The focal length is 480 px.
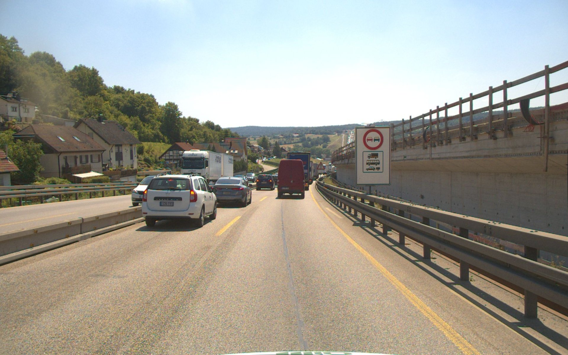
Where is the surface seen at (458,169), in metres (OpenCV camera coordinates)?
(7.84, -0.21, 22.06)

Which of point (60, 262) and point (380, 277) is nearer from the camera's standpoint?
point (380, 277)

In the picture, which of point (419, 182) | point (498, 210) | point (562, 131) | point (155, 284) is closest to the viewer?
point (155, 284)

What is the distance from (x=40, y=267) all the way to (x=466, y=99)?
1575 centimetres

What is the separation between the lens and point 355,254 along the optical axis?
9.78m

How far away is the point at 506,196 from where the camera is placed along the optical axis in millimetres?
17860

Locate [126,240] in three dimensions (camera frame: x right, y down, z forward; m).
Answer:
(-3.92, 1.51, 11.57)

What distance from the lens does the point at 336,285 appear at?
22.4 feet

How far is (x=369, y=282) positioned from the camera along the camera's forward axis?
706 centimetres

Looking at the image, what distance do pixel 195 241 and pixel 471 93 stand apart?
466 inches

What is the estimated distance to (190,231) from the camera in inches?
527

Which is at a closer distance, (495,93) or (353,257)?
(353,257)

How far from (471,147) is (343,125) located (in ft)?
17.4

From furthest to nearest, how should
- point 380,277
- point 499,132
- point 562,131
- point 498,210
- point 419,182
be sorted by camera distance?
point 419,182 > point 498,210 > point 499,132 > point 562,131 > point 380,277

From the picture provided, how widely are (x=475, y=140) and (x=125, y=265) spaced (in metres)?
13.9

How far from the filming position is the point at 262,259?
8.94 metres

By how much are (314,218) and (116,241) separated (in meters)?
8.26

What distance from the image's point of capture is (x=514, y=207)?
17.3 meters

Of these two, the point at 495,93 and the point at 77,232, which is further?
the point at 495,93

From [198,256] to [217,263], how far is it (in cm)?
89

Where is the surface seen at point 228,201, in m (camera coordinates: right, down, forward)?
(-2.92, 1.25, 23.06)

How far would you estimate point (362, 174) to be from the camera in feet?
56.2

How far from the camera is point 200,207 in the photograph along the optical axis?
13836 mm
